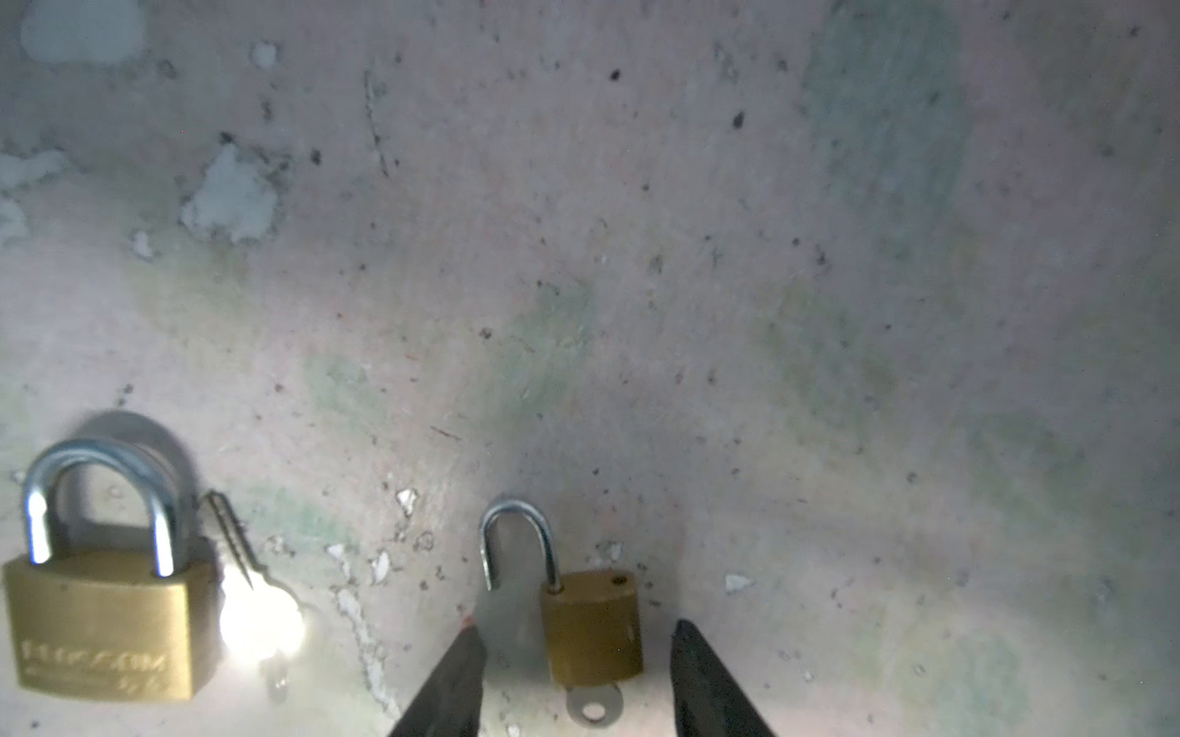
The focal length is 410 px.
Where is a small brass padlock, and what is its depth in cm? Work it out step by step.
Position in the image: (112, 615)
Edges: (104, 439), (115, 700)
Apparent span = sqrt((115 - 104)^2 + (700 - 439)^2) = 261 px
Physical span ≈ 5.2 cm
Depth = focal length * physical span / apparent span = 410 * 5.2 / 261 = 8.2 cm
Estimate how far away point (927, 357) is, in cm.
8.9
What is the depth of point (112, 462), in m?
0.081
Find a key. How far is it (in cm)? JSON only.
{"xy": [260, 612], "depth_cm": 9.4}
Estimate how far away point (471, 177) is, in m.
0.080
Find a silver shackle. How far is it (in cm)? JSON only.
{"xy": [112, 454], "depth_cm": 8.2}
